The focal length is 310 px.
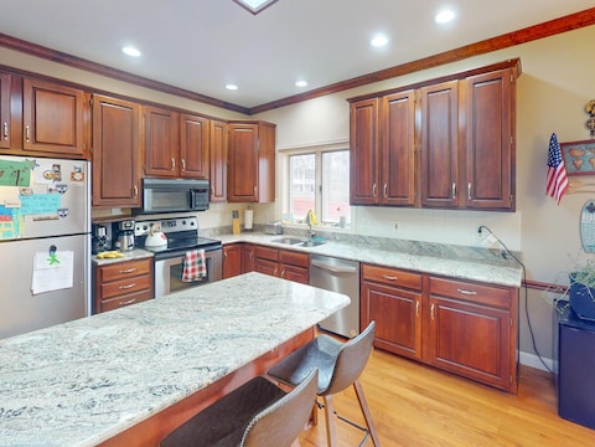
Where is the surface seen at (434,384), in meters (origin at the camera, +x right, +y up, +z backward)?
(1.08, -1.26, -2.35)

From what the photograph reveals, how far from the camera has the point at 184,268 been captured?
3.45 m

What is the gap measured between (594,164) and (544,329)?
1361mm

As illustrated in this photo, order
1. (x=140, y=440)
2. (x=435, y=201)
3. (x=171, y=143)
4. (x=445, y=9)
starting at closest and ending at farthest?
(x=140, y=440), (x=445, y=9), (x=435, y=201), (x=171, y=143)

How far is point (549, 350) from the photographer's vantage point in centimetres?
238

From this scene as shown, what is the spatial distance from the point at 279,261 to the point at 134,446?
2610 millimetres

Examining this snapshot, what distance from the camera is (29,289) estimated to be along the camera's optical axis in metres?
2.58

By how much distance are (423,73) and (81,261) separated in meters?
3.54

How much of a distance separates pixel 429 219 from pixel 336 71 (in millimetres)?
1848

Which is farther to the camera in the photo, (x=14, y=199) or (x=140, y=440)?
(x=14, y=199)

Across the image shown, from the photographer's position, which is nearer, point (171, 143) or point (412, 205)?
point (412, 205)

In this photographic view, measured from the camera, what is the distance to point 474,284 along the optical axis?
225cm

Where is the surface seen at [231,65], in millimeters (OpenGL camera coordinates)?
(-652, 1610, -3274)

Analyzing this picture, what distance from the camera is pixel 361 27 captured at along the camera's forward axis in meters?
2.43

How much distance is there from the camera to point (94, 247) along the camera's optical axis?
327cm

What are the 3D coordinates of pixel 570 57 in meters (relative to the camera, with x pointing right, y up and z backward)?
(2.11, 1.28, -2.21)

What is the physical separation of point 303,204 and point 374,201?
146cm

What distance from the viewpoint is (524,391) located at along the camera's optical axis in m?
2.18

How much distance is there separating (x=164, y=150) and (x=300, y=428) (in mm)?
3361

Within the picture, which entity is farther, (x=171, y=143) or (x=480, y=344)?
(x=171, y=143)

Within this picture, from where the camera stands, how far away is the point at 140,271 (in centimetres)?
317

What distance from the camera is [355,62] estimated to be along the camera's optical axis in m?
3.09

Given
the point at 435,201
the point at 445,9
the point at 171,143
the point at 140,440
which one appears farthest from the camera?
the point at 171,143
